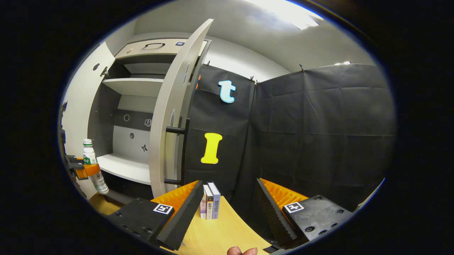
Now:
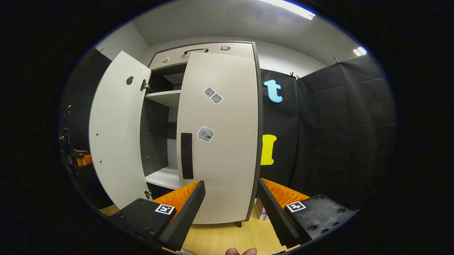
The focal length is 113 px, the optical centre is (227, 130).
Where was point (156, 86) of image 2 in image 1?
[113, 74]
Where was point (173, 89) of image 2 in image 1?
[130, 77]
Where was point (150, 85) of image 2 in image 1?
[109, 72]
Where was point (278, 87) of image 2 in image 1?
[233, 88]
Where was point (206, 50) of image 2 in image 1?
[163, 44]
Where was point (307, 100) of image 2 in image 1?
[260, 104]
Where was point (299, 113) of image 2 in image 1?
[249, 115]
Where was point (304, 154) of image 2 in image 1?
[250, 156]
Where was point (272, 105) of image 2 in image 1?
[222, 105]
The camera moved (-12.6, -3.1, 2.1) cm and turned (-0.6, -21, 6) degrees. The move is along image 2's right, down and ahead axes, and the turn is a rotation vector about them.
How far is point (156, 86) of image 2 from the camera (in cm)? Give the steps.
Same point in image 1: (113, 74)
Lens distortion: too large to triangulate
Estimated depth: about 45.8 cm
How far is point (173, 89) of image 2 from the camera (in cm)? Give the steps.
Same point in image 1: (130, 77)
Lens distortion: too large to triangulate
Estimated depth: about 66.0 cm
